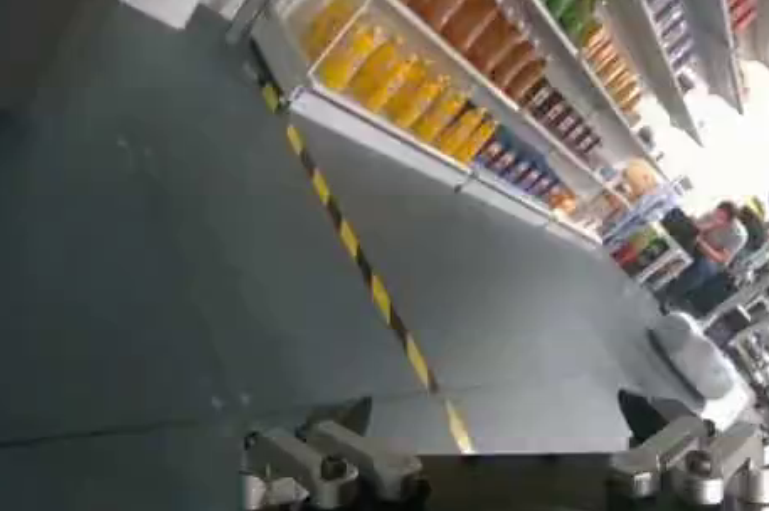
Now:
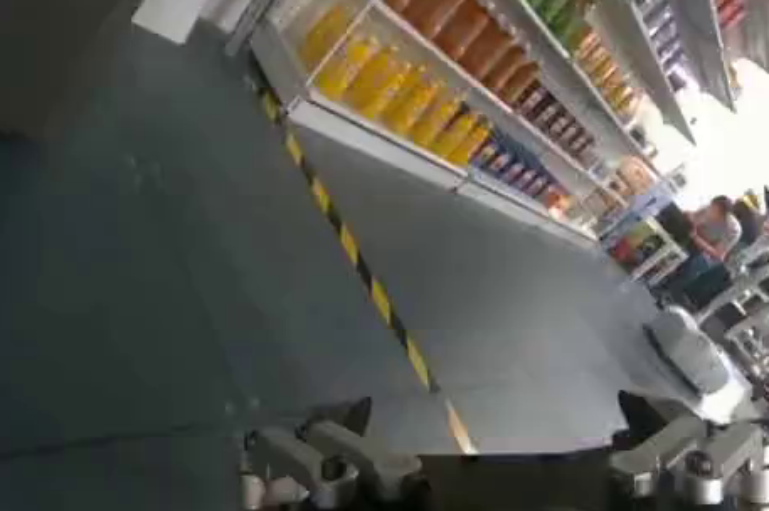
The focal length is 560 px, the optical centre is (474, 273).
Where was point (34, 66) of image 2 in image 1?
[17, 38]
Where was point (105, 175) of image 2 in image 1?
[94, 159]
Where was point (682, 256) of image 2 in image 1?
[687, 260]
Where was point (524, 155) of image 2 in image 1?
[529, 154]
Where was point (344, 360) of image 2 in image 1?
[340, 357]
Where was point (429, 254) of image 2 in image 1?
[431, 251]
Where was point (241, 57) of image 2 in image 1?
[242, 46]
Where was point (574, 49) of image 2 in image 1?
[583, 46]
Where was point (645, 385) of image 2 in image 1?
[646, 387]
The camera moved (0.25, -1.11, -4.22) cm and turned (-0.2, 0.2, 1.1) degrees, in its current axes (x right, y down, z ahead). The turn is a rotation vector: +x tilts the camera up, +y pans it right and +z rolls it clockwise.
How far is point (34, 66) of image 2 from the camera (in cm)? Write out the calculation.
Match in image 1: (17, 38)
Lens distortion: small
With the camera's turn undone = (17, 38) rotated by (0.2, -0.2, -1.1) degrees = (9, 44)
Parallax in x = 9 − 34 = -25 px
Pixels from centre = 9 − 474 = -465 px
Depth = (focal length × move right − pixels from centre × move ahead) / parallax = (560 × 0.25 − (-465) × (-4.22)) / (-25) = (140 − 1962.3) / (-25) = -1822.3 / (-25) = 72.9 cm
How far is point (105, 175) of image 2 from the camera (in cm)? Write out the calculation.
Match in image 1: (94, 159)
Lens distortion: small
With the camera's turn undone = (94, 159) rotated by (0.2, -0.2, -1.1) degrees = (89, 164)
Parallax in x = 89 − 105 = -16 px
Pixels from centre = 89 − 474 = -385 px
Depth = (focal length × move right − pixels from centre × move ahead) / parallax = (560 × 0.25 − (-385) × (-4.22)) / (-16) = (140 − 1624.7) / (-16) = -1484.7 / (-16) = 92.8 cm
